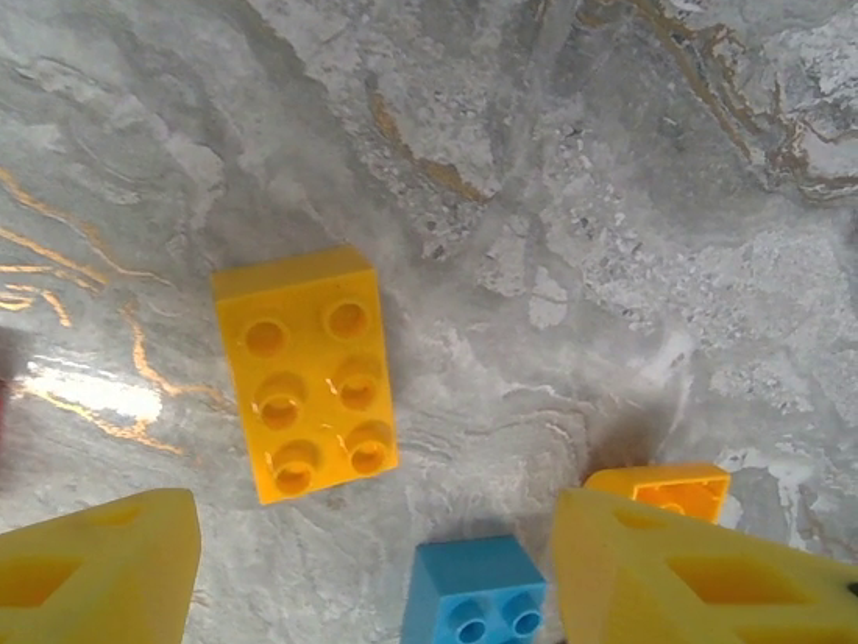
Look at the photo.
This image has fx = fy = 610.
Operator: To swap the small yellow lego at 690,490 and the blue brick at 478,591, which way should someone at the camera slide the blue brick at 478,591, left or right?
A: left B: right
Robot: B
Operator: Where would the small yellow lego at 690,490 land, bottom or top, once the image is given a quarter-turn clockwise?
A: bottom B: top
Robot: A
